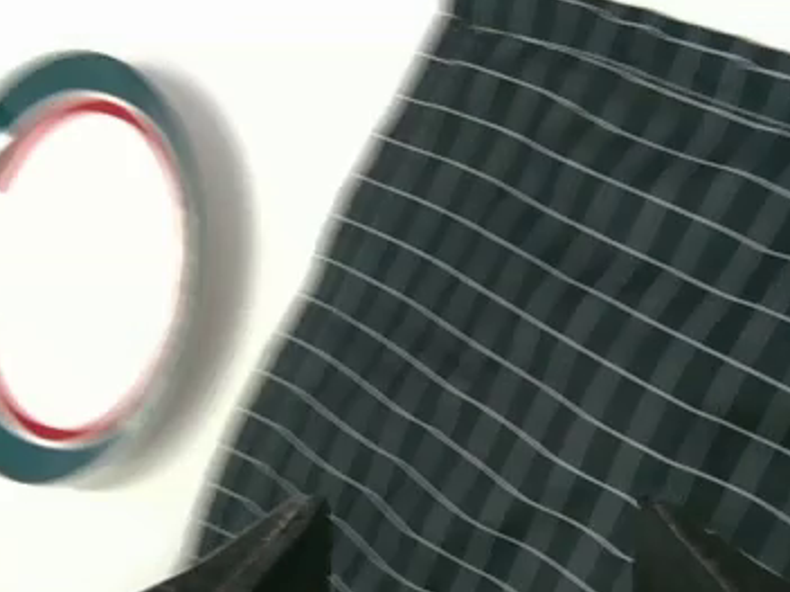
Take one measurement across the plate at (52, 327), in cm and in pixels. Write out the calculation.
True size: about 19.7 cm
Edge pixels: (32, 483), (88, 54)
Apparent size = sqrt((88 - 32)^2 + (483 - 54)^2) = 433 px
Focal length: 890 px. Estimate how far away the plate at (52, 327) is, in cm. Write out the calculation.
Distance = focal length * true size / apparent size = 890 * 19.7 / 433 = 40.5 cm
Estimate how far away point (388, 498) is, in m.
0.319
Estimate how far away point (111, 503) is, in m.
0.400
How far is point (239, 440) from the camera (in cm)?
35.8
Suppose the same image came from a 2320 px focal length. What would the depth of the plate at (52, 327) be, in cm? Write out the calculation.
Distance = focal length * true size / apparent size = 2320 * 19.7 / 433 = 105.6 cm
